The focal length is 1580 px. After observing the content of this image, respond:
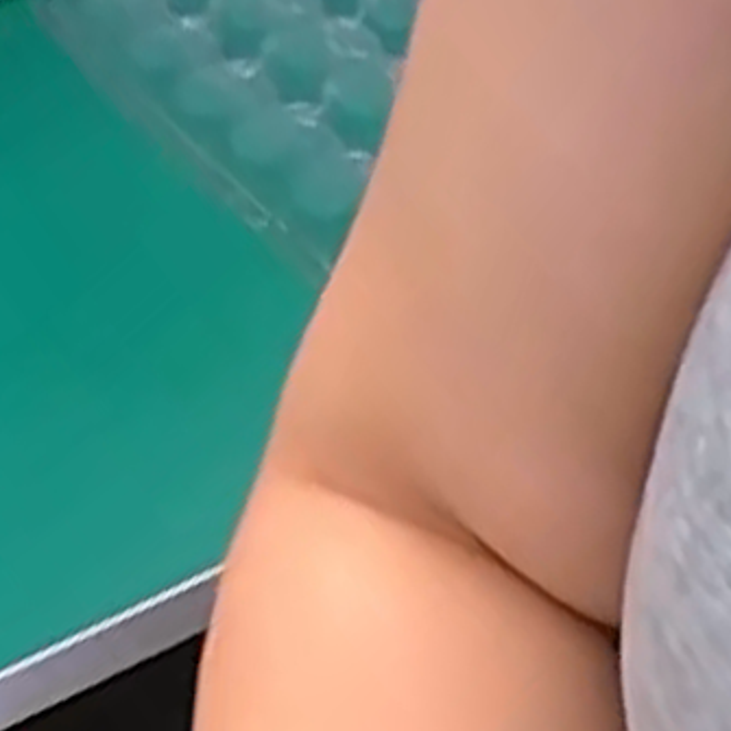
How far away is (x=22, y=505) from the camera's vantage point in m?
0.651

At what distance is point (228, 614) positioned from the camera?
1.075 feet

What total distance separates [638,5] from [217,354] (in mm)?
425

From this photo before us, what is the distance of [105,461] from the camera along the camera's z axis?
26.05 inches

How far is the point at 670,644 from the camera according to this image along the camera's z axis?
240mm

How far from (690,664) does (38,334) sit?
426 millimetres

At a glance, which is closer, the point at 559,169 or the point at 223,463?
the point at 559,169

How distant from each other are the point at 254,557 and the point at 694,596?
0.381 feet

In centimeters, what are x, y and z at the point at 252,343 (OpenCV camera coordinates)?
(-4.8, -0.9, 66.2)

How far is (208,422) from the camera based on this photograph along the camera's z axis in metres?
0.674

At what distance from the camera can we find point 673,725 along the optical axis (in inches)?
9.48

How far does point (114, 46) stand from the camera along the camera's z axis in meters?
0.566

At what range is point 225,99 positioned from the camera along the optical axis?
0.533 meters

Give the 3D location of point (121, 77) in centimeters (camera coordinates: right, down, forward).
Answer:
(-8.7, -10.2, 55.7)

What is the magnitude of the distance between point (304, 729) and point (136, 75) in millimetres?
313

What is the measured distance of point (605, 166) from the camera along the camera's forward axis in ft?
0.871

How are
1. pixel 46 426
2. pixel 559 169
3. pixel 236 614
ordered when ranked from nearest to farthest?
1. pixel 559 169
2. pixel 236 614
3. pixel 46 426

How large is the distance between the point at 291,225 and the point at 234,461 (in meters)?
0.206

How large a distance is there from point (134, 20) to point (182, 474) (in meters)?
0.204

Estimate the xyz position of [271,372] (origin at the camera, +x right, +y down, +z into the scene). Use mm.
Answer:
(-40, 3, 671)

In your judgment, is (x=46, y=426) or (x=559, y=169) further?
(x=46, y=426)

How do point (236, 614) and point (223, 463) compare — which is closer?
point (236, 614)

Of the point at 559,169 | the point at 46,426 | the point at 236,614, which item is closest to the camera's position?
the point at 559,169
